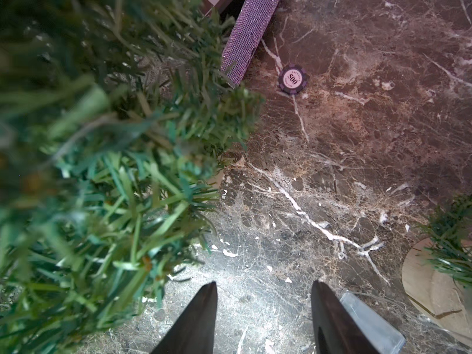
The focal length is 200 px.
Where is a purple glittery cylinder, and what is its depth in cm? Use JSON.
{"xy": [256, 11], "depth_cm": 26.8}
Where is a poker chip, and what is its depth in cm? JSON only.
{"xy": [292, 80], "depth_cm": 28.3}
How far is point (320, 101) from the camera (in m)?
0.279
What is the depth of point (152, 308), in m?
0.279
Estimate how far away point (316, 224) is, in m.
0.265
